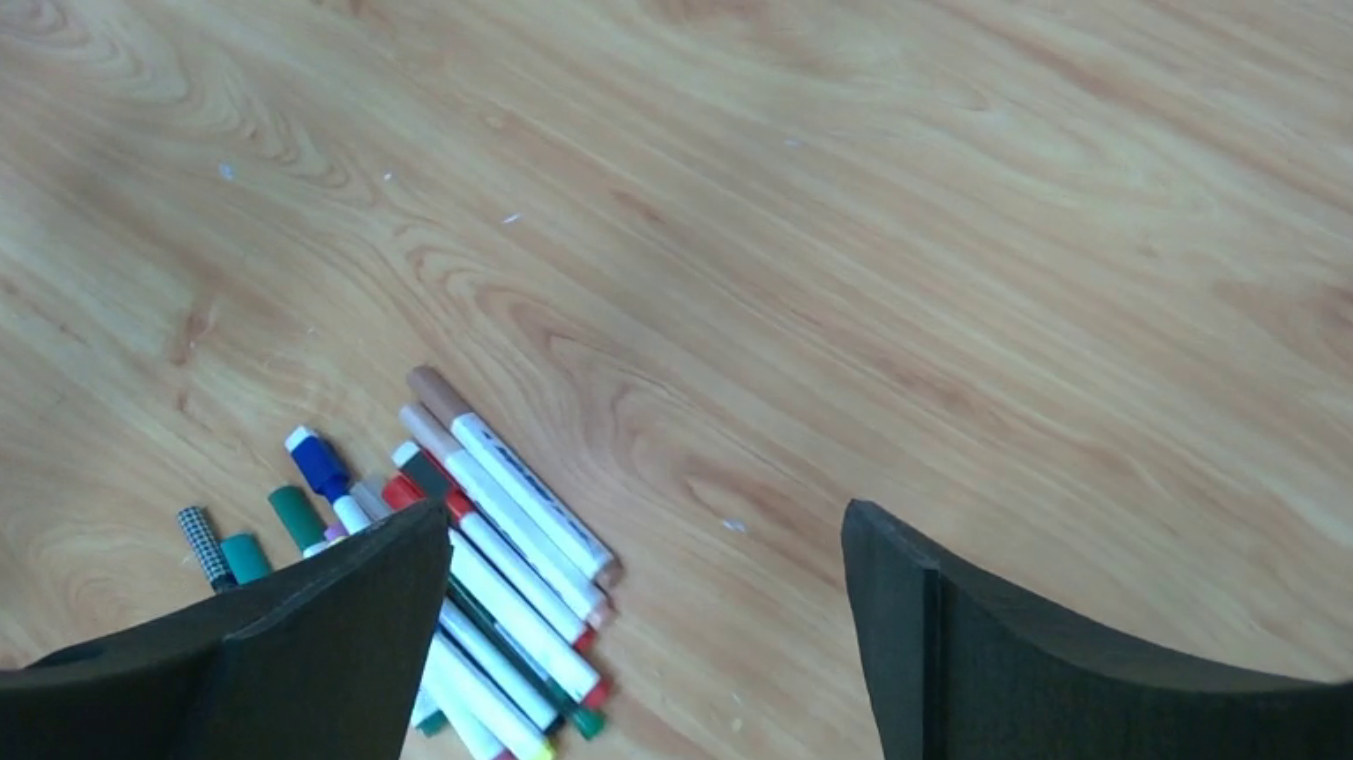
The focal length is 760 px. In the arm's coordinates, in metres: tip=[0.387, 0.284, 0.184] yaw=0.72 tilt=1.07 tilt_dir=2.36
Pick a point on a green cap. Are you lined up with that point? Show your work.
Green cap: pixel (299, 515)
Going straight down, the gripper lands at: (709, 545)
Error right in the picture ~ -0.174 m
Error up in the picture ~ 0.013 m
Picture right, in the arm's axes = (cos(yaw), sin(yaw)) = (cos(0.72), sin(0.72)) = (0.752, 0.659)
Picture up, in the arm's axes = (-sin(yaw), cos(yaw)) = (-0.659, 0.752)
Move = error right * picture right + error up * picture up = -0.174 * (0.752, 0.659) + 0.013 * (-0.659, 0.752) = (-0.139, -0.105) m
New position = tip + move = (0.387, 0.284) + (-0.139, -0.105) = (0.248, 0.179) m
Length of the move = sqrt((-0.139)**2 + (-0.105)**2) = 0.174 m
Lined up (within 0.02 m)? 0.174 >= 0.02, so no
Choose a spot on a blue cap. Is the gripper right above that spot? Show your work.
Blue cap: pixel (316, 466)
Going straight down, the gripper lands at: (709, 545)
Error right in the picture ~ -0.164 m
Error up in the picture ~ 0.032 m
Picture right, in the arm's axes = (cos(yaw), sin(yaw)) = (cos(0.72), sin(0.72)) = (0.752, 0.659)
Picture up, in the arm's axes = (-sin(yaw), cos(yaw)) = (-0.659, 0.752)
Move = error right * picture right + error up * picture up = -0.164 * (0.752, 0.659) + 0.032 * (-0.659, 0.752) = (-0.144, -0.084) m
New position = tip + move = (0.387, 0.284) + (-0.144, -0.084) = (0.243, 0.200) m
Length of the move = sqrt((-0.144)**2 + (-0.084)**2) = 0.167 m
Lined up (within 0.02 m)? 0.167 >= 0.02, so no
